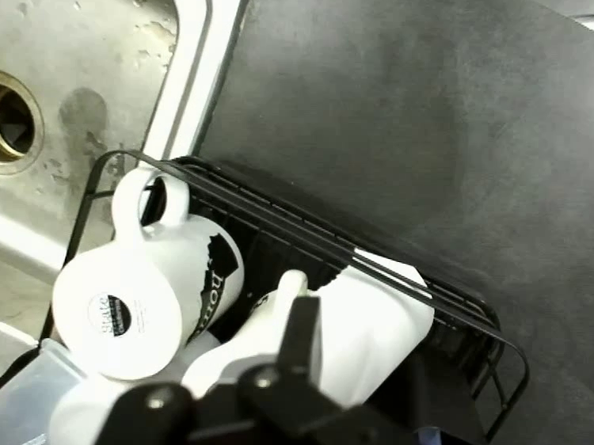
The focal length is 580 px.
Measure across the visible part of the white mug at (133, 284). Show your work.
True span ≈ 12.4 cm
Endpoints: (70, 348), (201, 217)
Span in the image = √((201 − 70)² + (348 − 217)²) = 185 px
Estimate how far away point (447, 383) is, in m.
0.394
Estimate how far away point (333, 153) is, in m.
0.466
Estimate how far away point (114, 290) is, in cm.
34.8
